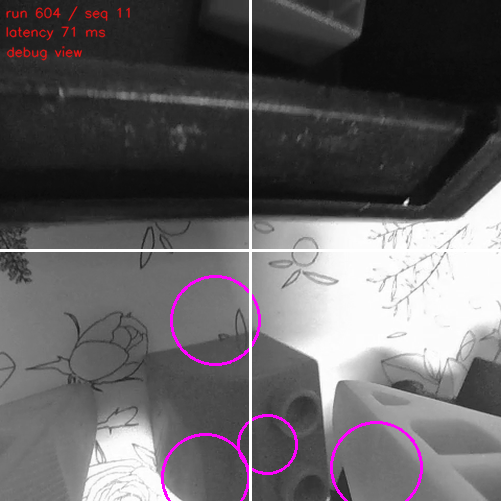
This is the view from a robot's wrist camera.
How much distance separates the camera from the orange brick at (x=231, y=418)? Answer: 7.5 cm.
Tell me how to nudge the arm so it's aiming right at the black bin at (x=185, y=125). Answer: Left: 0.5 cm; up: 6.3 cm.
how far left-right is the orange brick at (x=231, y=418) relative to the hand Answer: Right: 0.2 cm.
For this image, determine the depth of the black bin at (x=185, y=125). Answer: 5.8 cm.
